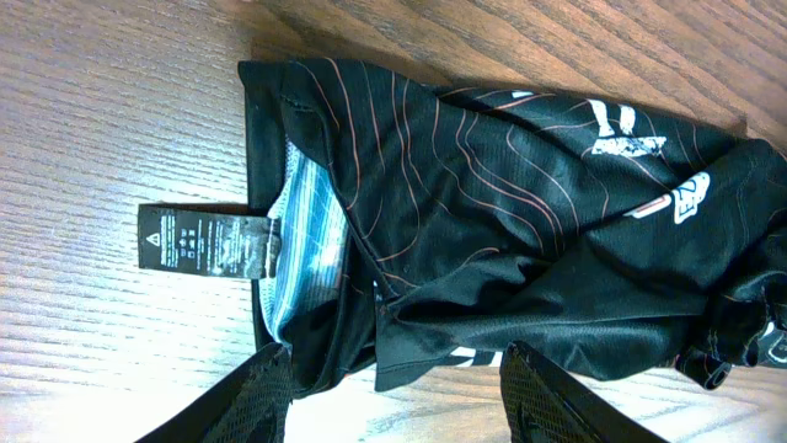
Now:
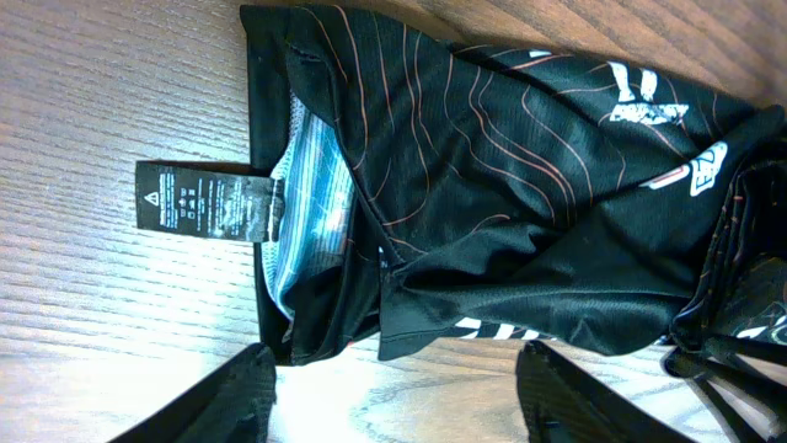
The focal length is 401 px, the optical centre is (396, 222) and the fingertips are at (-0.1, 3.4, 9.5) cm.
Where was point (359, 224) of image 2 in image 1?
[353, 259]
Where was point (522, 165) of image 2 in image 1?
[508, 199]
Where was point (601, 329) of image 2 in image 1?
[595, 353]
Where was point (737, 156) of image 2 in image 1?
[722, 186]
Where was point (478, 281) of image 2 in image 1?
[470, 312]
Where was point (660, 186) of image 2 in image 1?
[644, 215]
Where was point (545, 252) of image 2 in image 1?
[534, 282]
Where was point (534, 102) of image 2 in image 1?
[518, 140]
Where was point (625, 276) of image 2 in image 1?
[616, 302]
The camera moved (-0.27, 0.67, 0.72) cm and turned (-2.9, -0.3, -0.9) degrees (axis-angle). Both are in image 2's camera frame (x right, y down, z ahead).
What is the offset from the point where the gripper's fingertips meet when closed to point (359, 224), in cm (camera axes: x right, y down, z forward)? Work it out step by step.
Match in image 1: (353, 259)
Lens distortion: small
Without the rotation = (353, 259) rotated by (2.9, 0.3, 0.9) degrees = (355, 238)
Disparity in y = 238 − 224 = 14 px
Pixels from centre = 238 − 222 = 16 px
Depth = (focal length × move down − pixels from centre × move ahead) / disparity = (401 × 0.67 − 16 × 0.72) / 14 = (268.67 − 11.52) / 14 = 257.15 / 14 = 18.4 cm
Right of the camera = (x − centre x) × depth / focal length = (359 − 396) × 18.4 / 401 = -1.7 cm
Down from the camera = (y − centre y) × depth / focal length = (224 − 222) × 18.4 / 401 = 0.1 cm
Offset = (right, down, depth) − fingertips = (-1.7, 0.1, 18.4) − (-0.1, 3.4, 9.5) = (-1.6, -3.3, 8.9) cm
Between the fingers? no
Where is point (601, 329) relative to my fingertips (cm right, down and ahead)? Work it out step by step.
Match in image 1: (595, 353)
Lens distortion: small
Without the rotation = (595, 353) rotated by (2.9, 0.3, 0.9) degrees = (593, 334)
Disparity in x = 593 − 601 = -8 px, too small to triangulate
Estimated depth ≈ 23.9 cm
Right of the camera ≈ 12.4 cm
Down from the camera ≈ 6.4 cm
Offset = (right, down, depth) − fingertips = (12.4, 6.4, 23.9) − (-0.1, 3.4, 9.5) = (12.5, 3.0, 14.4) cm
Between the fingers? no
